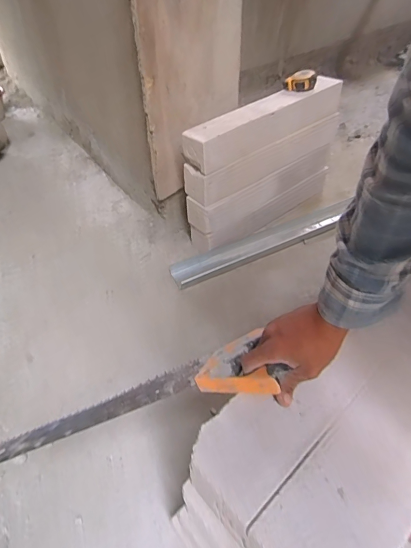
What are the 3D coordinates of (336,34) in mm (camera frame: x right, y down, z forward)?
(824, -1518, 2233)

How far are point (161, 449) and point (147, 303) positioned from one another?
0.42 m

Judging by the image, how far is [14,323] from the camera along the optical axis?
3.276 feet

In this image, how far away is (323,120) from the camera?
1.20 m

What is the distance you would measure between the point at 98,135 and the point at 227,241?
0.71 m

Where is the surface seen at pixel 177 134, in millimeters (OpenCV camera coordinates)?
(-85, -427, 1061)

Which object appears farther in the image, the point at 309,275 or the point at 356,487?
the point at 309,275

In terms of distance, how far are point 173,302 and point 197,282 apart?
95mm

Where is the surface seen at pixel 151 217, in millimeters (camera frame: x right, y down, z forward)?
(-206, -217, 1336)

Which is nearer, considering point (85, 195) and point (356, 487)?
point (356, 487)

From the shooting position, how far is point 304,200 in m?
1.41

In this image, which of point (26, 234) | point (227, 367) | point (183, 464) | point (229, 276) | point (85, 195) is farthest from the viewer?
point (85, 195)

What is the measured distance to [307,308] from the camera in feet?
1.48

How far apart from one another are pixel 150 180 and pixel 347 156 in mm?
940

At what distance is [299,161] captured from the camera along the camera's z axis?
4.095ft

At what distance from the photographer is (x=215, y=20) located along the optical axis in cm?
94.9

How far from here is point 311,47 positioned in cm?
217.3

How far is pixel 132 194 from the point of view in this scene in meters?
1.40

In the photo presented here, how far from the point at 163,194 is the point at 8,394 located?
2.365 feet

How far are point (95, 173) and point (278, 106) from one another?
2.933 feet

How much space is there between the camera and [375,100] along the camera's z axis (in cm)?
201.9

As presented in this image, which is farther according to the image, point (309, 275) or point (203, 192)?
point (309, 275)

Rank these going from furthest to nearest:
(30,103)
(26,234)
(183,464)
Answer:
(30,103)
(26,234)
(183,464)
